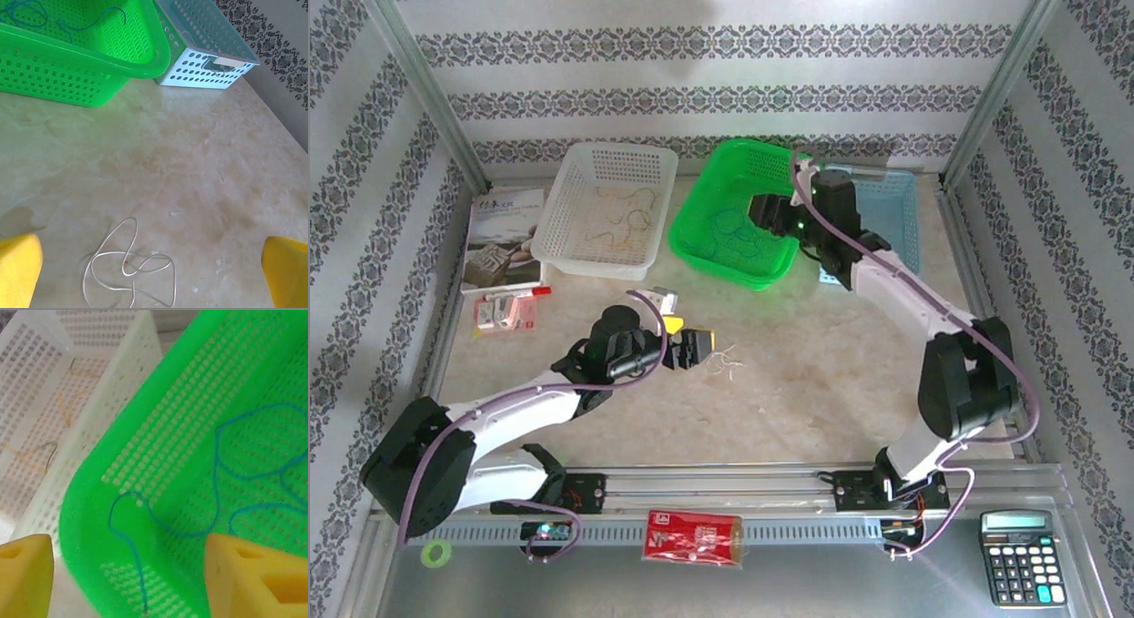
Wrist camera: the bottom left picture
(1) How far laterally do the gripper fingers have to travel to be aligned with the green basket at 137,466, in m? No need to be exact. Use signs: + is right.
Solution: +0.01
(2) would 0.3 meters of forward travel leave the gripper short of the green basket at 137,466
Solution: Nope
